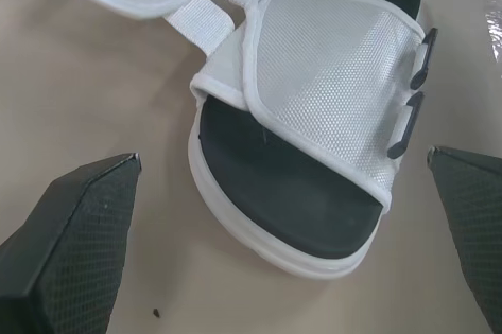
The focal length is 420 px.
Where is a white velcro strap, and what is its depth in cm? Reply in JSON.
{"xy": [201, 20], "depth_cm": 17.1}
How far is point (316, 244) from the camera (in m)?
0.143
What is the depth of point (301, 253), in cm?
14.3
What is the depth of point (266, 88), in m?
0.154
